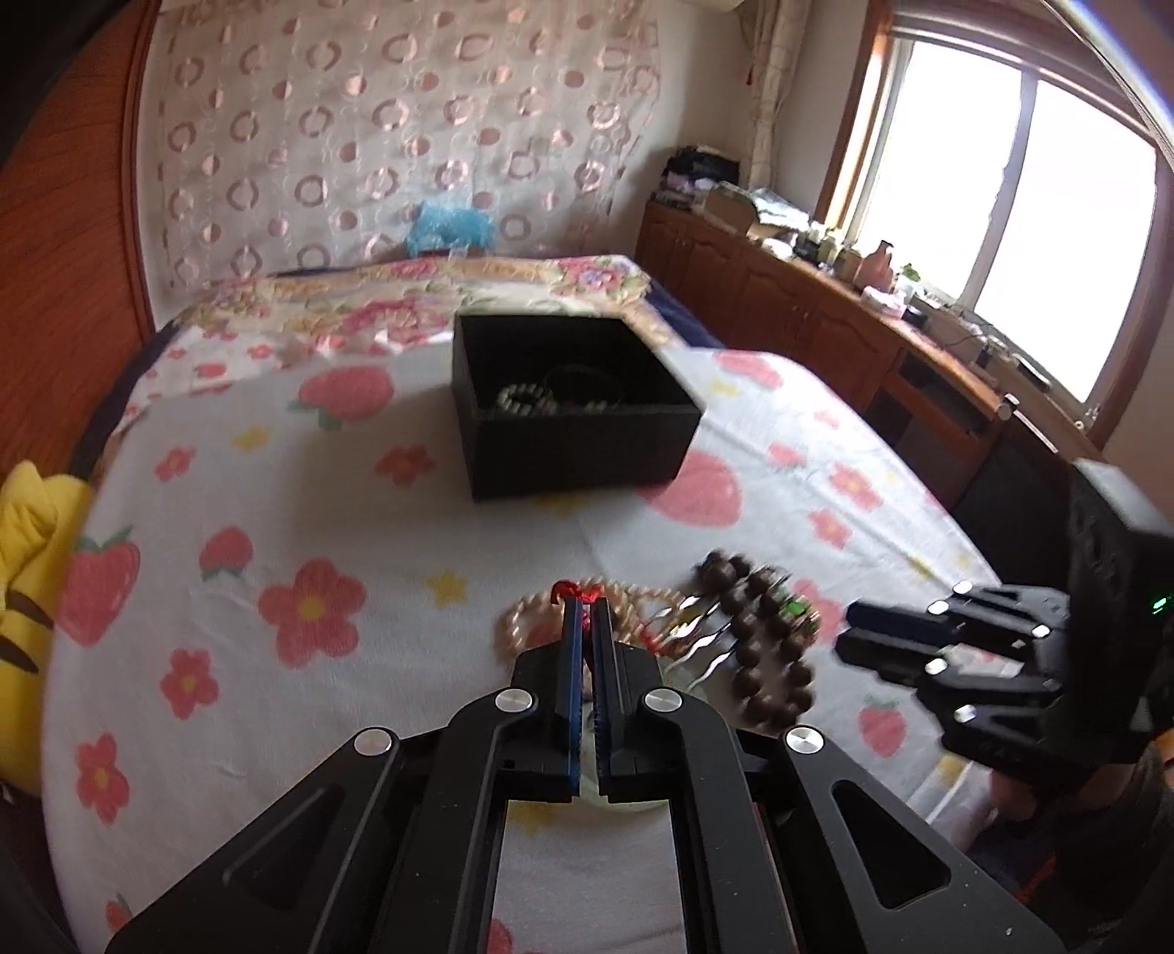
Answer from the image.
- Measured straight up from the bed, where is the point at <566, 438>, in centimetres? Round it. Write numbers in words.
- four centimetres
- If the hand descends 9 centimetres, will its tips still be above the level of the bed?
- nope
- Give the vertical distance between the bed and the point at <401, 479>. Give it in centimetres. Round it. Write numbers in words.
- zero centimetres
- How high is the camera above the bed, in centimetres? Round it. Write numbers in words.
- eighteen centimetres
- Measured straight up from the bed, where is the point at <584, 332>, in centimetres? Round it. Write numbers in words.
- four centimetres
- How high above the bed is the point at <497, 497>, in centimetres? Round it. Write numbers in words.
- zero centimetres
